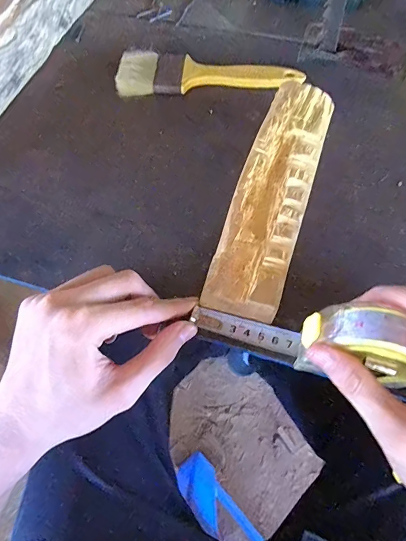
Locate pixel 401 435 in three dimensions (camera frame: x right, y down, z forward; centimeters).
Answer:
(10.3, 8.5, 19.5)

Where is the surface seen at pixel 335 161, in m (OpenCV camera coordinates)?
(0.112, -0.093, 0.321)

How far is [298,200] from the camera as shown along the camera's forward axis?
0.261 m

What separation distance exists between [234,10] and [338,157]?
22.0 cm

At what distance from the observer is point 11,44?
1.188ft

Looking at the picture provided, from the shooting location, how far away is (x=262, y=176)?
0.278m

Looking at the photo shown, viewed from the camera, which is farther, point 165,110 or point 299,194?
point 165,110

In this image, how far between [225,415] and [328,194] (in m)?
0.765

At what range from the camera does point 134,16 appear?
413 mm

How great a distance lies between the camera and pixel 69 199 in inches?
12.93

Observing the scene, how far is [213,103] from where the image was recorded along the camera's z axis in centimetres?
36.2

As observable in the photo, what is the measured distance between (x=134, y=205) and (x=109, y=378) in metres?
0.153

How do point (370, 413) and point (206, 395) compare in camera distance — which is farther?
point (206, 395)

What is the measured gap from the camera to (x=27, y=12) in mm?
369

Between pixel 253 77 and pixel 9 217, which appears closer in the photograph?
pixel 9 217

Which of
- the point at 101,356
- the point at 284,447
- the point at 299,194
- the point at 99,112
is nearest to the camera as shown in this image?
the point at 101,356

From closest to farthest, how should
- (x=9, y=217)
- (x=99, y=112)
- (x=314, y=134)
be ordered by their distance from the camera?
(x=314, y=134), (x=9, y=217), (x=99, y=112)

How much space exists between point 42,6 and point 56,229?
0.246 meters

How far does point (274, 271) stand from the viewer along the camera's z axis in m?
0.244

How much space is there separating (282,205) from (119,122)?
187 millimetres

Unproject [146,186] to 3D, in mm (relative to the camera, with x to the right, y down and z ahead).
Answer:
(-50, -74, 332)

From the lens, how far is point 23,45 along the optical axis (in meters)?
0.372

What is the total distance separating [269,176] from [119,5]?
11.96 inches
